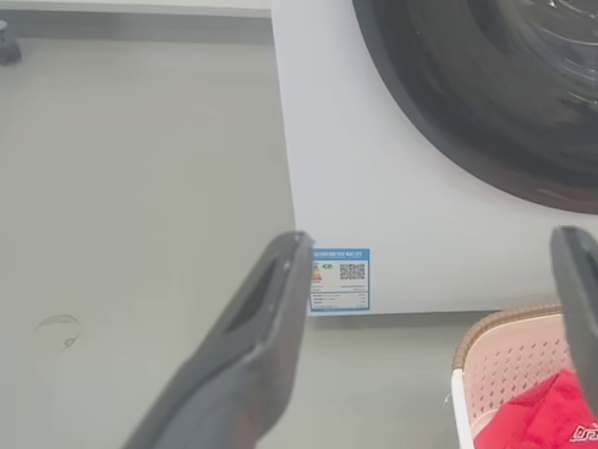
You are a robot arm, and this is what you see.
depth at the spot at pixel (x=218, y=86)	113.5 cm
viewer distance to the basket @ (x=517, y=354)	56.4 cm
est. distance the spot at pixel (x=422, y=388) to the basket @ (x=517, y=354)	12.9 cm
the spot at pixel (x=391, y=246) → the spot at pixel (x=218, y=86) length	63.6 cm
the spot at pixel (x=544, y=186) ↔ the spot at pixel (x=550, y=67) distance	10.2 cm
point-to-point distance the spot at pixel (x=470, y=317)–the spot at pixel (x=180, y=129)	58.5 cm
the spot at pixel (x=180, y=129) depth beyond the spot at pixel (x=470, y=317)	33.8 cm
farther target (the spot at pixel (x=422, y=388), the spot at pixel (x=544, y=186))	the spot at pixel (x=422, y=388)
